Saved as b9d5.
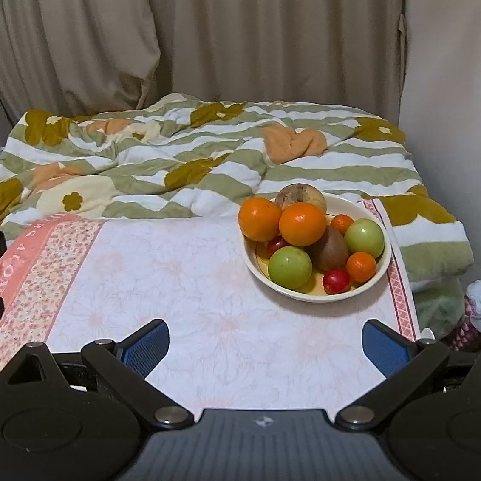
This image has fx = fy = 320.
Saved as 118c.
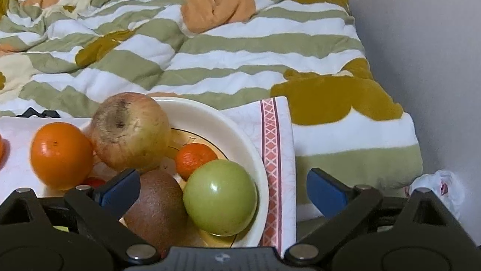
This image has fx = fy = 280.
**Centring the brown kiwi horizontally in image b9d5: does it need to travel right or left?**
left

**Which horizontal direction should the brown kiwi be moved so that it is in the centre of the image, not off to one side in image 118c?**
right

